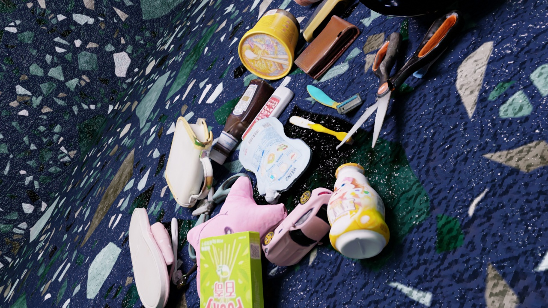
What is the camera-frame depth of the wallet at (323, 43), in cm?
74.4
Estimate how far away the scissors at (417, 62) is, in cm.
52.2
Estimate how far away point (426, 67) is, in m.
0.51
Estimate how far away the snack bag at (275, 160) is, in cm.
66.3
